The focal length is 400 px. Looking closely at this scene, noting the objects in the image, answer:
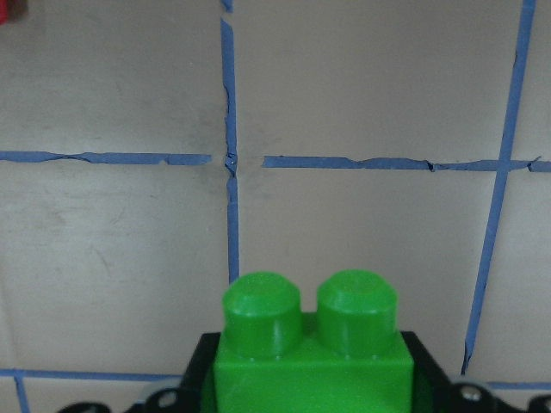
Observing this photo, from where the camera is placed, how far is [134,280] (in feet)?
1.29

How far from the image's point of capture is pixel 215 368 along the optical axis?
124mm

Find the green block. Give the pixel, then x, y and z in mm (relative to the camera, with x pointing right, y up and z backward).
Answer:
(310, 353), at (9, -47, -125)

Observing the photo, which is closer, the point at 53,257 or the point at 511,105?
the point at 511,105

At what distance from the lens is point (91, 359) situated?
424 millimetres

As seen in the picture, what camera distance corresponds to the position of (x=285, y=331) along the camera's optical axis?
0.405 feet

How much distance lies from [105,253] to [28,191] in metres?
0.09

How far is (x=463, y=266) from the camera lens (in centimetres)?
38.0

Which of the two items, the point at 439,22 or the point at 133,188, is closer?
the point at 439,22

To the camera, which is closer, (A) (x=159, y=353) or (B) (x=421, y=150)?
(B) (x=421, y=150)

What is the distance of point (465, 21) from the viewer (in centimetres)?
31.4

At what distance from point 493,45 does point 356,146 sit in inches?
5.28

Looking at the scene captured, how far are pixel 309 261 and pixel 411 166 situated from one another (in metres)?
0.13

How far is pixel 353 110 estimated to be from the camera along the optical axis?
0.34 meters

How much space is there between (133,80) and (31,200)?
0.499ft

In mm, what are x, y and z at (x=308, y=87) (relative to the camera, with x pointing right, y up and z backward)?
(23, 97, -333)

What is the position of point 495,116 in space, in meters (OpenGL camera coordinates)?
(0.182, 0.074, -0.337)

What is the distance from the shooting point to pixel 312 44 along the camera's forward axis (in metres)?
0.32
